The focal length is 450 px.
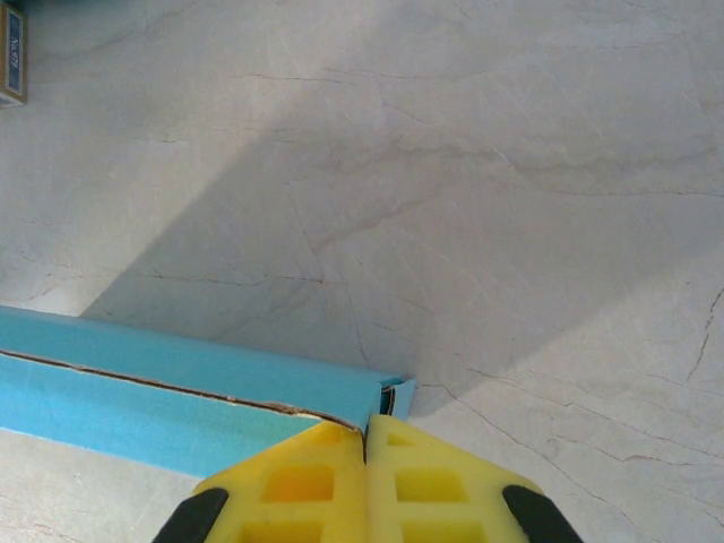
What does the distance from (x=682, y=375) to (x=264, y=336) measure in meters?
0.21

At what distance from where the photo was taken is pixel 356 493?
0.06 metres

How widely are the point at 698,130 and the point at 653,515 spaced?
0.18m

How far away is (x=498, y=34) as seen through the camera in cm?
23.2

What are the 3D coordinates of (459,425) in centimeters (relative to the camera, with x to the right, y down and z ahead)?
(5.1, 7.6, 22.1)

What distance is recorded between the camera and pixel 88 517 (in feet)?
0.83

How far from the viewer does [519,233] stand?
0.22 metres

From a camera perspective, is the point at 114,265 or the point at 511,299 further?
the point at 114,265

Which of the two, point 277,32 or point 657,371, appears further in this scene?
point 277,32

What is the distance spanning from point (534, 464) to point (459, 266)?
0.337ft

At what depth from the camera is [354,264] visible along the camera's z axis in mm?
237

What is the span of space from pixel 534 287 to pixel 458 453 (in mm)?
164

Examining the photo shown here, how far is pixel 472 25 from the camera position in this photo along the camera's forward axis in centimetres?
23.5

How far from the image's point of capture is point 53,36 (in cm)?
28.3

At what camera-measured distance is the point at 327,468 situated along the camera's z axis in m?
0.07

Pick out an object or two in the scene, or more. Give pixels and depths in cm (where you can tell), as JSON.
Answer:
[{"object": "box", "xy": [137, 396], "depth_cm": 11.2}, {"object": "small card", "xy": [9, 54]}]

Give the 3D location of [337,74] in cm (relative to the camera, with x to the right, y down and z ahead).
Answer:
(-1.1, -11.1, 24.6)

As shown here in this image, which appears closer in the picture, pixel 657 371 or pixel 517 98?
pixel 657 371
